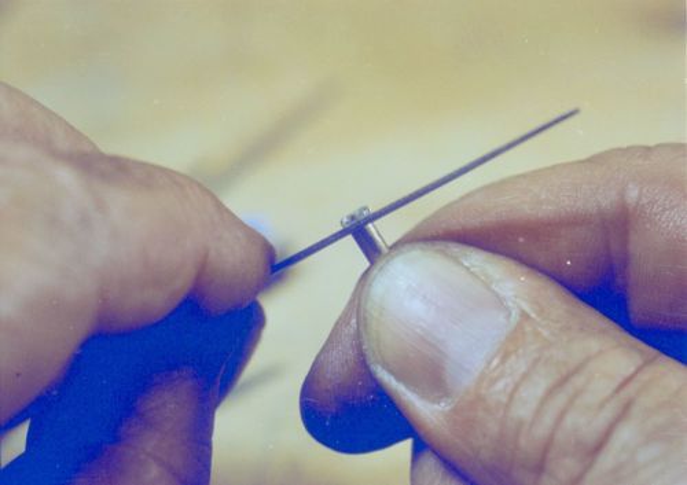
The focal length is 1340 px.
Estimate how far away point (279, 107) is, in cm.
16.4
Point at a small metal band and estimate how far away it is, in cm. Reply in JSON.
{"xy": [366, 235], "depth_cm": 12.9}
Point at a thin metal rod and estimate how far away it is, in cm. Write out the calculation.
Location: (419, 194)
Edges: (271, 268), (579, 111)
Span in the image = √((579 − 271)² + (268 − 111)²) = 346 px
Physical span ≈ 3.3 cm
Distance from the camera = focal length × physical span ÷ span in the image = 1340 × 3.3 ÷ 346 = 12.8 cm
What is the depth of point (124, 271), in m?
0.113
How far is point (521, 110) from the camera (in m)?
0.163
